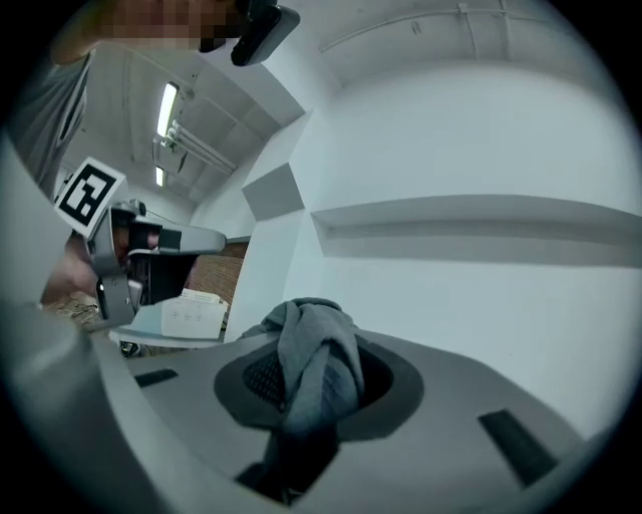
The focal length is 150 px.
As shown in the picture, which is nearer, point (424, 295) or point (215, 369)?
point (215, 369)

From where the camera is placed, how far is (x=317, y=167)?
654 mm

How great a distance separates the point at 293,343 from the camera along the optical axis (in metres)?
0.08

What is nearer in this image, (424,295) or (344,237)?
(424,295)

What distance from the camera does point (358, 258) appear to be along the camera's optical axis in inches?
23.59

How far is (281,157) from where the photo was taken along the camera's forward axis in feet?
1.90

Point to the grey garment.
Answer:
(315, 351)

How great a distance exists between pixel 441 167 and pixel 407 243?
0.28 metres

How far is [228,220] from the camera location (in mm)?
1342

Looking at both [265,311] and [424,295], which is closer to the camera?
[424,295]

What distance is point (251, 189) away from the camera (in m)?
0.70

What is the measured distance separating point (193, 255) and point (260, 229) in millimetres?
645

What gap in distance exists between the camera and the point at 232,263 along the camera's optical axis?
1253 mm

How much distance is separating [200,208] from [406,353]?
4.67m

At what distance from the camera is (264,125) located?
5.294ft

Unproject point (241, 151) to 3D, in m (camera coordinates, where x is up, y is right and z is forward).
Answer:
(1.741, -1.310, 2.054)

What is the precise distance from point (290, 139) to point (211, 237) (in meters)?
0.72

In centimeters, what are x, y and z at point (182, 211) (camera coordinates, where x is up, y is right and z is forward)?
(136.3, -421.4, 357.8)
